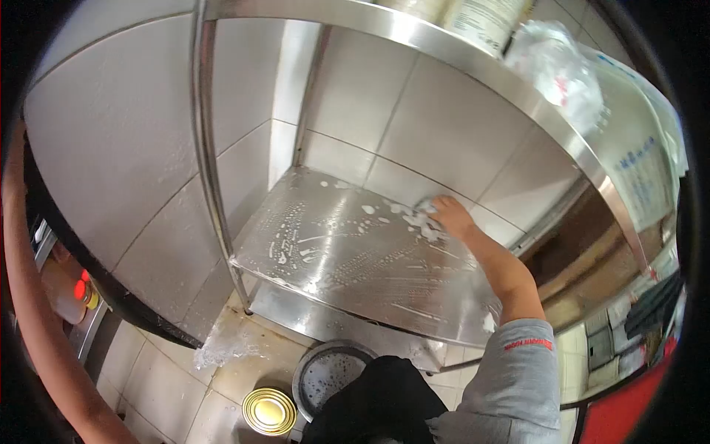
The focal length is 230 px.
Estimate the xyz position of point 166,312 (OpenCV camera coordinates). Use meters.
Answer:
(-0.404, 0.191, 0.364)

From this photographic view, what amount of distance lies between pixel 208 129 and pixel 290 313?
625mm

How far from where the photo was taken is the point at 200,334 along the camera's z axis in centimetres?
53.9

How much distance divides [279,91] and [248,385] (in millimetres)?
858

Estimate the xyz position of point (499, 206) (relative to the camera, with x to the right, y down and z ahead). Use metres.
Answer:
(0.425, -0.059, 0.526)

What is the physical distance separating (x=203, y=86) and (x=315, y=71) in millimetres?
323

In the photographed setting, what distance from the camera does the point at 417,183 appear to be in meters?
0.570

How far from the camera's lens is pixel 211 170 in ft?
0.747

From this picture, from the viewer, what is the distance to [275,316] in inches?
26.48

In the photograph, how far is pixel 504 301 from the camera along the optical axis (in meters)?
0.296

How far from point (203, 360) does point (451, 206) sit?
88.8cm

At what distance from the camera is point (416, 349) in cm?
70.5

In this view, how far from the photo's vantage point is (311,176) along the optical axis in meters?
0.588

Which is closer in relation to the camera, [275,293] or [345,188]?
[345,188]

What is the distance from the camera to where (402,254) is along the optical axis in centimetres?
51.3

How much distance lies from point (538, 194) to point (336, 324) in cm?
73.5

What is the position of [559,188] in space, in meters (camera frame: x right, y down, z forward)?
(0.576, -0.106, 0.401)

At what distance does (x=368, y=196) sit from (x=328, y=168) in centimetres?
13.3

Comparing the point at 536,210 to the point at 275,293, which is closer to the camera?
the point at 536,210

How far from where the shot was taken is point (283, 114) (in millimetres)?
502
